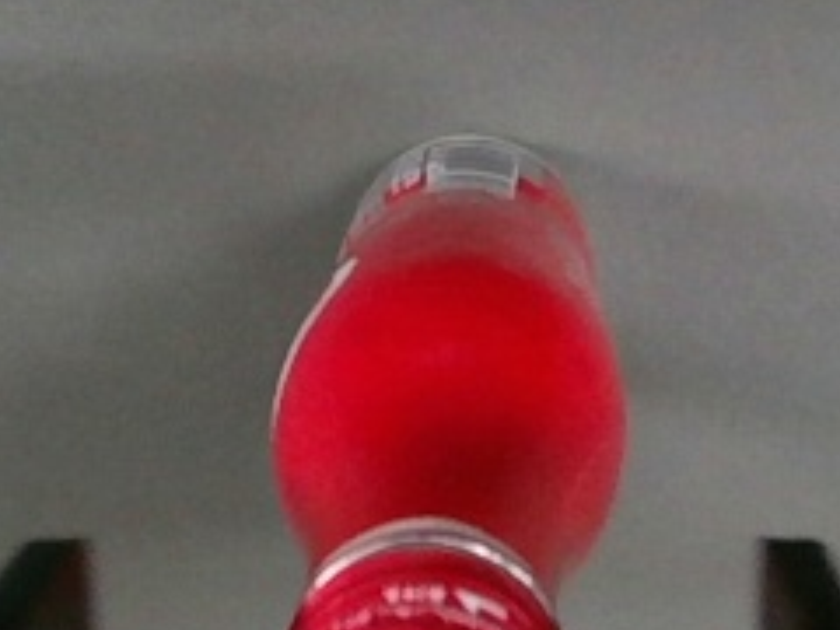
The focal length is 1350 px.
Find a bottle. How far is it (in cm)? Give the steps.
Position in the image: (449, 400)
Opposite edges: (285, 507), (607, 507)
Apparent size = 607 - 285 = 322 px
Actual size ≈ 3.9 cm
Depth = focal length * actual size / apparent size = 1350 * 3.9 / 322 = 16.4 cm
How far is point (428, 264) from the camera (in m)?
0.173
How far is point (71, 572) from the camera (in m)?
0.138
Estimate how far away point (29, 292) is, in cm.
30.3
